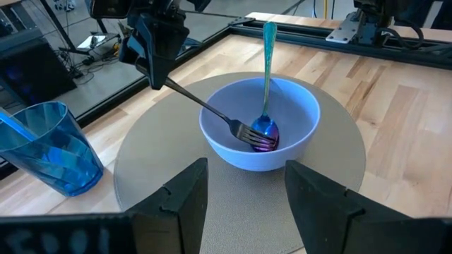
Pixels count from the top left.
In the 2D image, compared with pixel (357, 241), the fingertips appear higher.
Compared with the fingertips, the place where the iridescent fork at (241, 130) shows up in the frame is higher.
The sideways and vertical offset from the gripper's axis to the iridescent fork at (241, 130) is 7 millimeters right and 50 millimeters down.
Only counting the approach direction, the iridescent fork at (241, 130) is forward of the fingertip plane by 187 millimeters.
